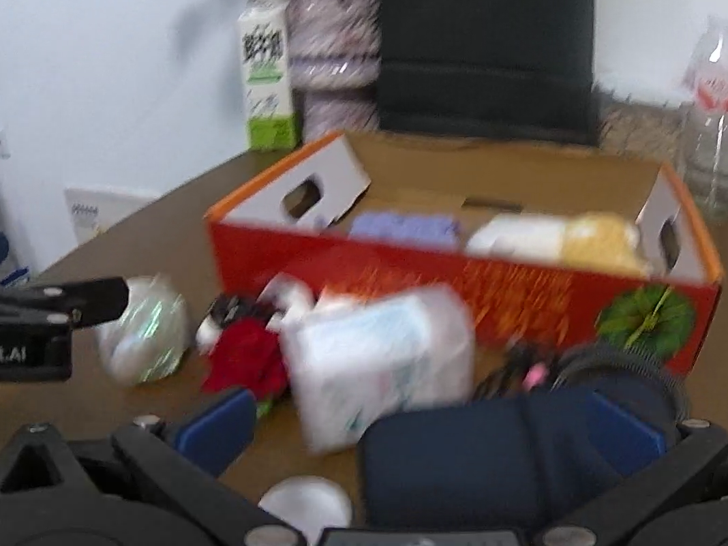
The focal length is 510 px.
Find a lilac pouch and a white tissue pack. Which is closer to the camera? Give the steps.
Lilac pouch: pixel (404, 226), depth ≈ 45.0 cm
White tissue pack: pixel (381, 365), depth ≈ 22.2 cm
Depths: 22.2 < 45.0
Answer: white tissue pack
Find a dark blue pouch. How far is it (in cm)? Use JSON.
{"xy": [491, 453], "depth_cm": 20.0}
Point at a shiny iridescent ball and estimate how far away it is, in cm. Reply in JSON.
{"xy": [146, 338], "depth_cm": 27.1}
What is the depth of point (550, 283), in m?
0.274
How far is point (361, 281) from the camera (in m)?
0.310
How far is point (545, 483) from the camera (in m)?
0.188
